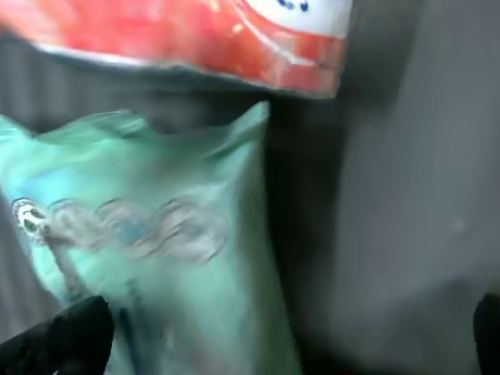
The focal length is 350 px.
[INFO] TCP lateral offset to the packet @ (136, 201): Left by 3 cm.
[INFO] Tool tip up/down in camera frame to the packet @ (136, 201): Up.
